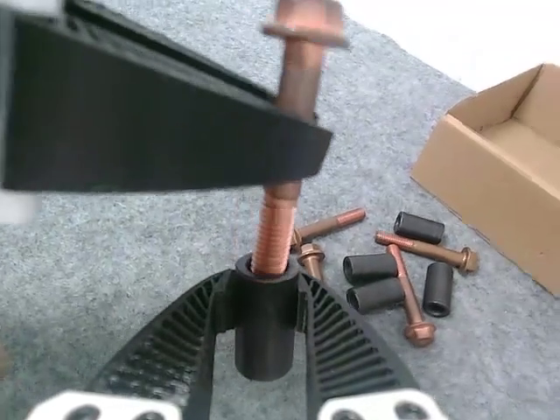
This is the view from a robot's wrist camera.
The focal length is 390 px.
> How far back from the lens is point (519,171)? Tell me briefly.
Roughly 26.7 centimeters.
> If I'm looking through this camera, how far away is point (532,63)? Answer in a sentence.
I'd estimate 41.8 centimeters.
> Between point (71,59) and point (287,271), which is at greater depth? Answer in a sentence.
Point (287,271) is farther.
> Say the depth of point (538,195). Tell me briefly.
Looks like 26.4 centimeters.
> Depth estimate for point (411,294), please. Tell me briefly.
Approximately 26.7 centimeters.
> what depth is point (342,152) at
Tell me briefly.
Somewhere near 36.2 centimeters.
